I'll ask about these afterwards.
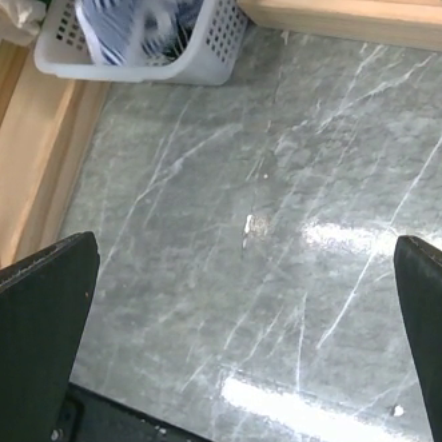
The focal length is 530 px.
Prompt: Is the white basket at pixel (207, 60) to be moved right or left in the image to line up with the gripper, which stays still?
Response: right

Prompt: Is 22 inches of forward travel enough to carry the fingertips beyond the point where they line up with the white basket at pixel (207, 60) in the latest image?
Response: yep

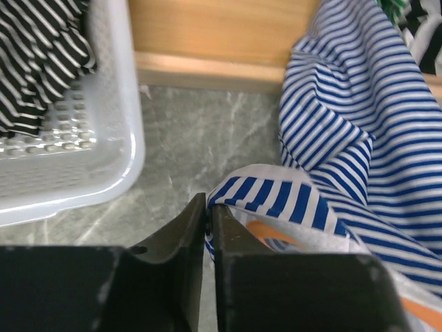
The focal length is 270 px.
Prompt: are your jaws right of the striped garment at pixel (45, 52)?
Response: yep

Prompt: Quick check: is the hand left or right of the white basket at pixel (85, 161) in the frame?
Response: right

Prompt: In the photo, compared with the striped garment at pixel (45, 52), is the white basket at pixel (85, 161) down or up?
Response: down

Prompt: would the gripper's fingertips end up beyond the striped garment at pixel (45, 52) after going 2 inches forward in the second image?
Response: nope

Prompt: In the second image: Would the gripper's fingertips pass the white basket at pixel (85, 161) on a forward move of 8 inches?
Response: yep

